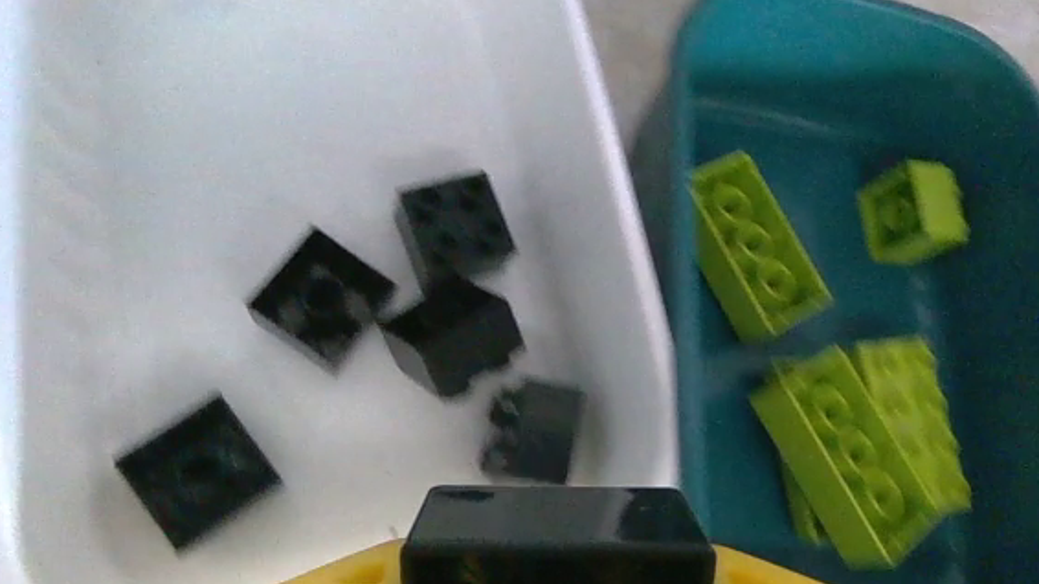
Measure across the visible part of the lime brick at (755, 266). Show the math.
True span ≈ 6.6 cm
Opposite edges: (699, 167), (790, 326)
Span in the image = √((790 - 699)² + (326 - 167)²) = 183 px
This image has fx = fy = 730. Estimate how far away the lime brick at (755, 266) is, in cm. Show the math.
Distance from the camera = focal length × true span / span in the image = 730 × 6.6 / 183 = 26.3 cm
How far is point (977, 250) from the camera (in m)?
0.291
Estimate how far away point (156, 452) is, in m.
0.192
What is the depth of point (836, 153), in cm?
31.5
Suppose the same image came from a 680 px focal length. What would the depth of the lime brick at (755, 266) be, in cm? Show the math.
Distance from the camera = focal length × true span / span in the image = 680 × 6.6 / 183 = 24.5 cm
